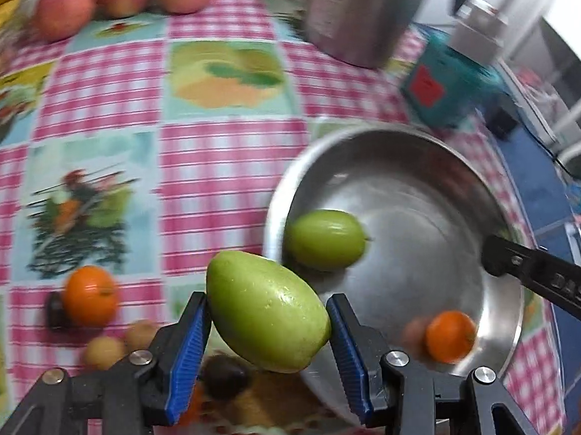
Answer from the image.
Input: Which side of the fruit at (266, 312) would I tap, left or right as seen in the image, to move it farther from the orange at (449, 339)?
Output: Right
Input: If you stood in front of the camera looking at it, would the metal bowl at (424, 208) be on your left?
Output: Yes
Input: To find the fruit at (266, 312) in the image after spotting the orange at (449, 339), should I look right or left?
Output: Left
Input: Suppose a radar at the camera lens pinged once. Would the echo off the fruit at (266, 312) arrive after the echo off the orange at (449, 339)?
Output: No
